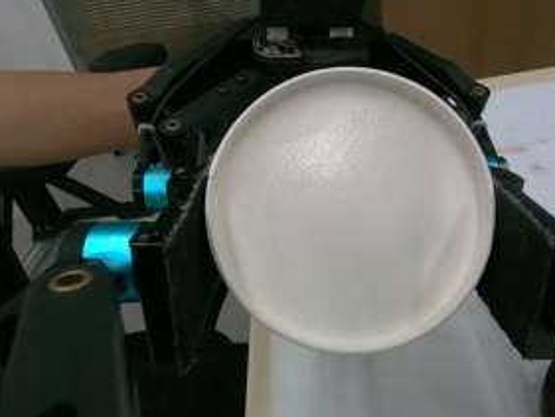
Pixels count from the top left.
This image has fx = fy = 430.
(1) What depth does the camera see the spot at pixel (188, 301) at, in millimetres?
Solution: Its depth is about 84 millimetres.
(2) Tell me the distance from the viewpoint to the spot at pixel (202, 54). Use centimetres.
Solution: 17.3 centimetres from the camera.
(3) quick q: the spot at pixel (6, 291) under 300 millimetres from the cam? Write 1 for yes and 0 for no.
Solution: 0
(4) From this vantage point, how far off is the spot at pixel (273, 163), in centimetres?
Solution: 9.3 centimetres, roughly.
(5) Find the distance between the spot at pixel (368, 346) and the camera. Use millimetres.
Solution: It's roughly 85 millimetres from the lens.
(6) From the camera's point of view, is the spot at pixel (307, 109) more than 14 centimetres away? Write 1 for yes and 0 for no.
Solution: 0
